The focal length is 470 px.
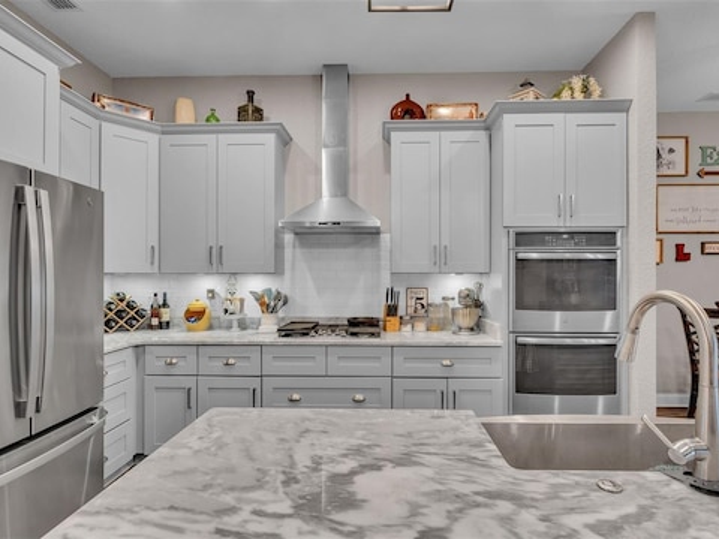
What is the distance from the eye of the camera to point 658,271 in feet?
15.3

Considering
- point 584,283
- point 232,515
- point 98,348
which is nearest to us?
point 232,515

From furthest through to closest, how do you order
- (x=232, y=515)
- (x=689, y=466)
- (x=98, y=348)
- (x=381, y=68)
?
(x=381, y=68)
(x=98, y=348)
(x=689, y=466)
(x=232, y=515)

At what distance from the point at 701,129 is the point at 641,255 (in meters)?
2.77

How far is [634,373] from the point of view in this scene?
114 inches

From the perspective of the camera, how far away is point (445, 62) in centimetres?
359

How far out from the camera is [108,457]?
9.54ft

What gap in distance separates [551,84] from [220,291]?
10.2 feet

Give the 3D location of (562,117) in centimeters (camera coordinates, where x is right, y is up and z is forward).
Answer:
(132, 99, 305)

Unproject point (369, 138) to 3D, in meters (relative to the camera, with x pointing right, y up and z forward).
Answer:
(0.08, 1.06, 3.83)

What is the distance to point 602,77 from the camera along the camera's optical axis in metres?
3.38

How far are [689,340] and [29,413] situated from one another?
425cm

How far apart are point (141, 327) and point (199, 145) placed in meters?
1.46

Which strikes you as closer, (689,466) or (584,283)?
(689,466)

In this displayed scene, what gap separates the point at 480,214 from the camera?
3387 mm

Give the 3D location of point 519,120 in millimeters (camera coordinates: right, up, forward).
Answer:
(1046, 976, 3073)

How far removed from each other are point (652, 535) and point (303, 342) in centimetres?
256

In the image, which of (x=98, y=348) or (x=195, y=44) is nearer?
(x=98, y=348)

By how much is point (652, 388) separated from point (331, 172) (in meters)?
2.63

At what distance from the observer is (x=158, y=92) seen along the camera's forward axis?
3923mm

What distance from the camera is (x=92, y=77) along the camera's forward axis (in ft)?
12.0

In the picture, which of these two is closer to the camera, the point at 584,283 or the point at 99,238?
the point at 99,238

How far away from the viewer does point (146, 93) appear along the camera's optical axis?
3925 mm
